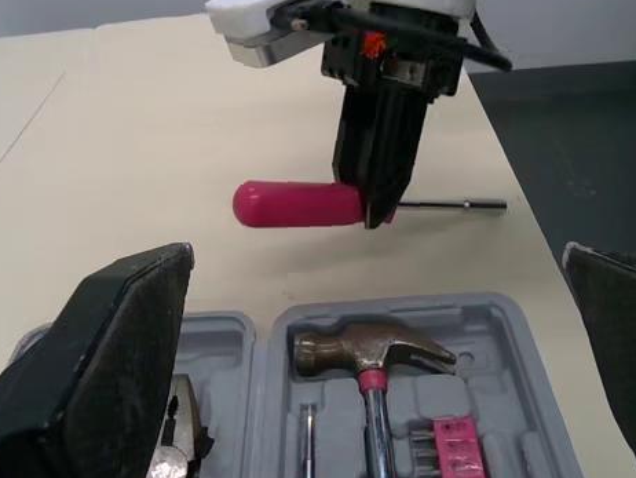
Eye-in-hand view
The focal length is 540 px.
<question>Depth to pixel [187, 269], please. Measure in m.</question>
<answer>About 0.102 metres</answer>
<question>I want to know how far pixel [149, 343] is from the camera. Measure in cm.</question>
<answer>About 7.9 centimetres</answer>
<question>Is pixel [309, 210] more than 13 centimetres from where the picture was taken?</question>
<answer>Yes</answer>
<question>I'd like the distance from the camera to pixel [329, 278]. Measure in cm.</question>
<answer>About 30.2 centimetres</answer>
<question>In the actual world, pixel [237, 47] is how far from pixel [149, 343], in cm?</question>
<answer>About 15.7 centimetres</answer>
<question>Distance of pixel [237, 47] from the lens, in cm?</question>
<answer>About 20.8 centimetres</answer>
